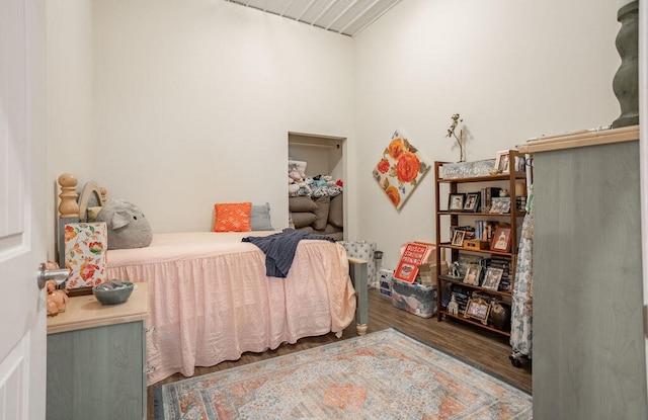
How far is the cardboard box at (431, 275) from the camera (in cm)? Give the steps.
Edge pixels: (418, 273), (446, 273)
Actual size ~ 27.5 cm
Apparent size = 446 - 418 = 28 px
Focal length ~ 340 px
Distance from the camera = focal length * actual size / apparent size = 340 * 27.5 / 28 = 333.9 cm
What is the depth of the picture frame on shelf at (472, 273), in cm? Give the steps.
Edge pixels: (474, 263), (470, 284)
Actual size ~ 18.0 cm
Apparent size = sqrt((474 - 470)**2 + (284 - 263)**2) = 21 px
Distance from the camera = focal length * actual size / apparent size = 340 * 18.0 / 21 = 291.4 cm
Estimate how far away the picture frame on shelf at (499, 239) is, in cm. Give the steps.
Edge pixels: (500, 224), (500, 252)
Actual size ~ 22.0 cm
Apparent size = 252 - 224 = 28 px
Distance from the camera = focal length * actual size / apparent size = 340 * 22.0 / 28 = 267.1 cm
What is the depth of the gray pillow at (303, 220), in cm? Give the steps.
Edge pixels: (291, 219), (316, 219)
Actual size ~ 32.5 cm
Apparent size = 316 - 291 = 25 px
Distance from the camera = focal length * actual size / apparent size = 340 * 32.5 / 25 = 442.0 cm
